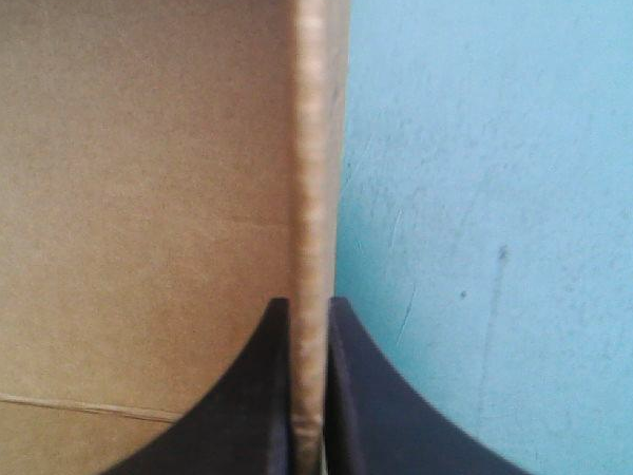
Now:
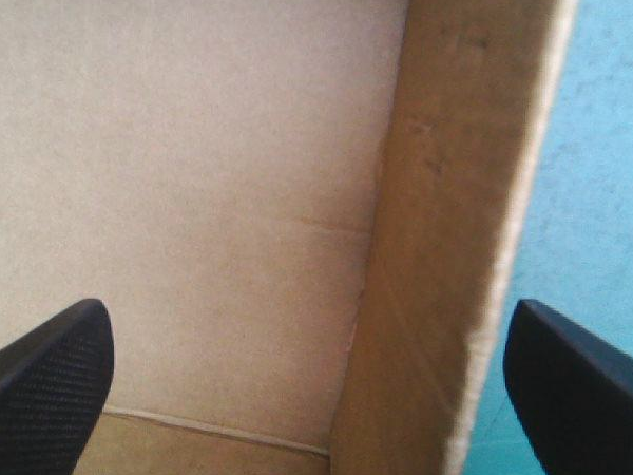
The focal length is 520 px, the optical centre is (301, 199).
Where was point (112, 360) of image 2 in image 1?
on the gripper
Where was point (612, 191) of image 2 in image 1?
[444, 207]
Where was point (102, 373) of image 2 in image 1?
on the gripper
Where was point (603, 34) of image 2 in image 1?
[430, 138]
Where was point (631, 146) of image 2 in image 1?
[449, 185]
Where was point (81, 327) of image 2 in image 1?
on the gripper
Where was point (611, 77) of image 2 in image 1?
[436, 156]
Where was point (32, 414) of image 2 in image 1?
on the gripper
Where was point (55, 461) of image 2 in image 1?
on the gripper
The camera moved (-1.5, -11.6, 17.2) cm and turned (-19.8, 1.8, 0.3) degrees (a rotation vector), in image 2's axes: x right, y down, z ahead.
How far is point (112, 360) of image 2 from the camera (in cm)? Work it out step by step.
In image 1: it moves with the camera, so can't triangulate
Depth by eye ≈ 12.2 cm
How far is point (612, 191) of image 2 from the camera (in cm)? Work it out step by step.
In image 1: (444, 207)
Lens distortion: small
Corrected for the turn = (444, 207) rotated by (19.8, -1.8, -0.3) degrees = (434, 21)
Disparity in x = 434 - 612 = -178 px
Pixels from centre = 434 - 301 = 133 px
Depth = (focal length × move right - pixels from centre × move ahead) / disparity = (520 × (-1.5) - 133 × 17.2) / (-178) = (-780 - 2287.6) / (-178) = -3067.6 / (-178) = 17.2 cm
